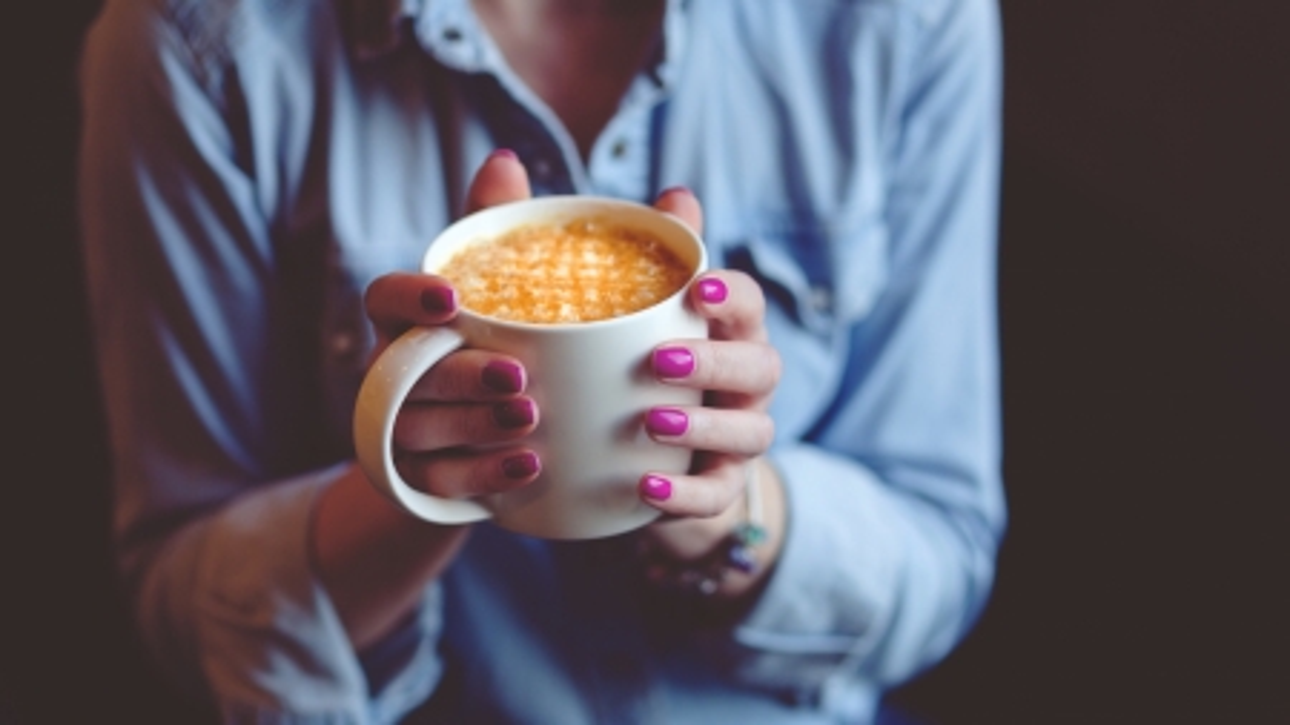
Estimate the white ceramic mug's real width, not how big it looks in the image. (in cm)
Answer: Roughly 11.7 cm.
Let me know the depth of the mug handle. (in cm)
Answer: That's 45.2 cm.
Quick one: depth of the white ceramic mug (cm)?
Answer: Maybe 46.3 cm.
